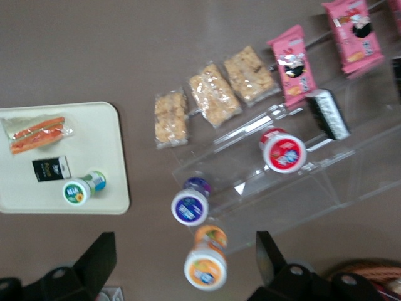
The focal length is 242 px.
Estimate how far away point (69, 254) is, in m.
0.64
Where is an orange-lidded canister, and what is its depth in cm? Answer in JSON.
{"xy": [205, 266], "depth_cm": 32.0}
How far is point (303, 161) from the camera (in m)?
0.34
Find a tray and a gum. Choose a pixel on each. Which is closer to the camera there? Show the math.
Tray: at (93, 132), depth ≈ 55.2 cm
Gum: at (79, 190), depth ≈ 49.4 cm
Depths: 49.4 < 55.2
Closer to the camera: gum
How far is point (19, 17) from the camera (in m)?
0.52
